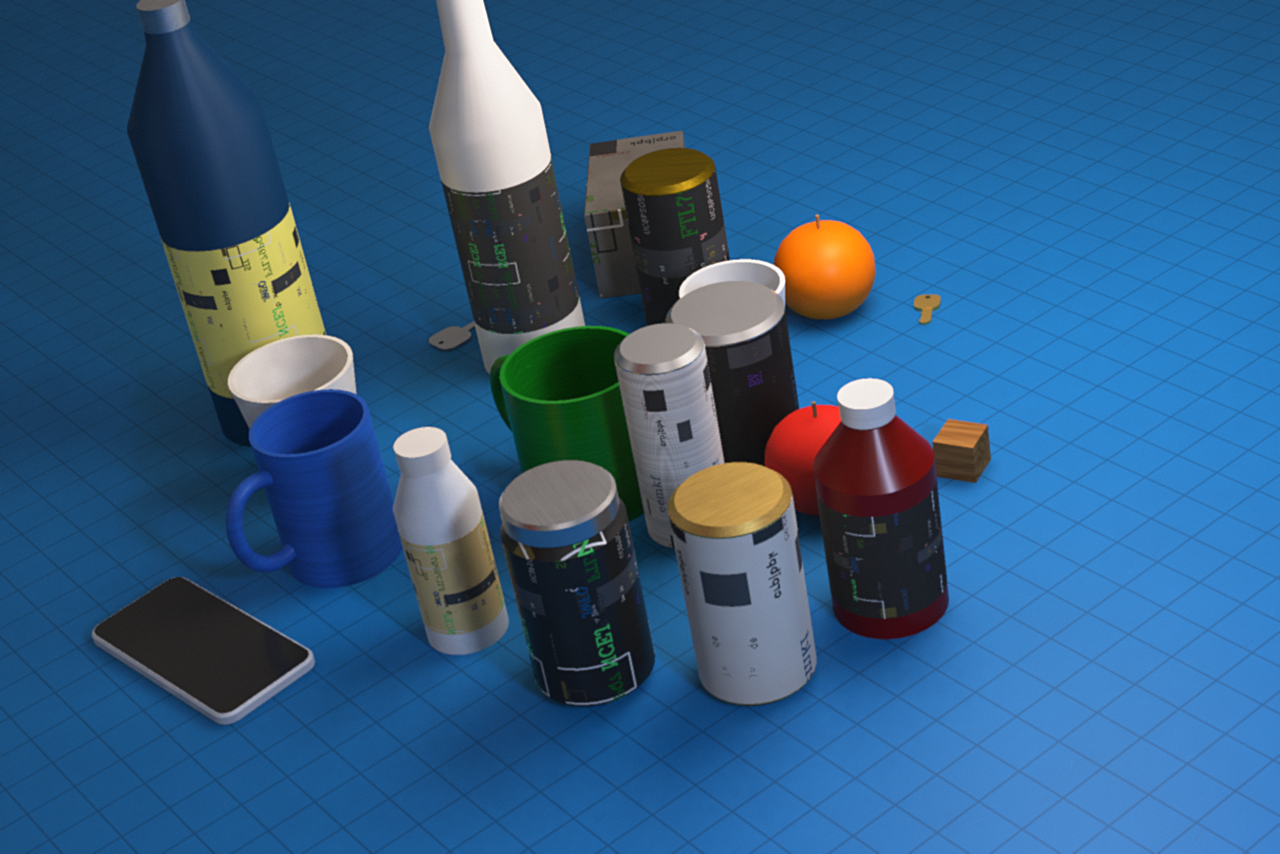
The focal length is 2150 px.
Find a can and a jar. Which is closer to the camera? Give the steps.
Can: at (672, 223), depth ≈ 145.4 cm
Jar: at (576, 583), depth ≈ 114.0 cm
Comparison: 114.0 < 145.4
Closer: jar
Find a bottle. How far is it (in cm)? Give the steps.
Pixel: (446, 546)
Edge pixels: (404, 551), (486, 529)
Span in the image = √((486 - 404)² + (551 - 529)²) = 85 px
Actual span ≈ 4.8 cm
Distance from the camera = focal length · actual span / span in the image = 2150 · 4.8 / 85 = 121.4 cm
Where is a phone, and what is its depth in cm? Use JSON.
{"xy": [203, 649], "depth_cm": 128.2}
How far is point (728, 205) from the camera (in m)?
1.672
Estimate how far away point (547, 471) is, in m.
1.168
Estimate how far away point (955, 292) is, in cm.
150.6
